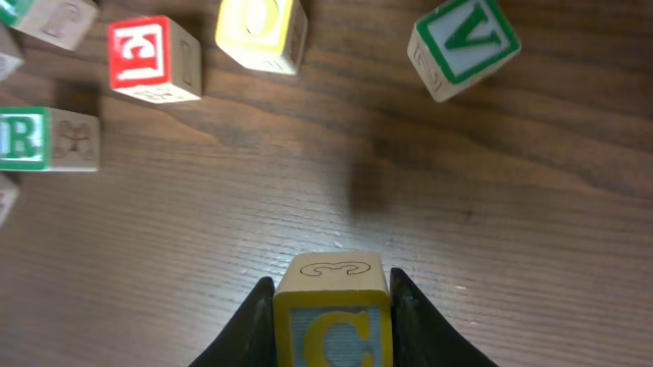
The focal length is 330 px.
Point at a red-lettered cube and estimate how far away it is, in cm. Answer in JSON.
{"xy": [155, 64], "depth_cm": 14.3}
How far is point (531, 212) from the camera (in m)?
0.150
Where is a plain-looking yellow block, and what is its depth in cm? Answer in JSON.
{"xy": [261, 24], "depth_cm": 13.5}
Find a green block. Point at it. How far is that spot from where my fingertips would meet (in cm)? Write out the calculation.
Where the fingertips would meet: at (322, 303), depth ≈ 9.5 cm
Green block: at (23, 121), depth ≈ 15.4 cm
Ahead = object depth − fingertip depth = 15.4 − 9.5 = 5.9 cm
Right of the fingertips ≈ -14.0 cm
Down from the fingertips ≈ -6.3 cm
Straight-line distance = √(ahead² + right² + down²) = √(5.9² + (-14.0)² + (-6.3)²) = 16.4 cm
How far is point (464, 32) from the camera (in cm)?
12.4
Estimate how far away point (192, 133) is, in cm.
17.3
